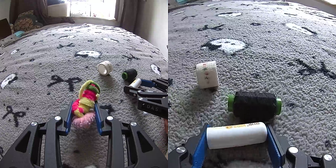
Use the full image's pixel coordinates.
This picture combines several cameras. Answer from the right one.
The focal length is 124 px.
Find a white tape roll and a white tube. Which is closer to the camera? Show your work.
White tape roll: pixel (207, 76), depth: about 14.5 cm
White tube: pixel (236, 134), depth: about 10.2 cm
Depths: 10.2 < 14.5
Closer to the camera: white tube
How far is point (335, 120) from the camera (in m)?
0.12
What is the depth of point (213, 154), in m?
0.11
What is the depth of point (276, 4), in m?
0.52
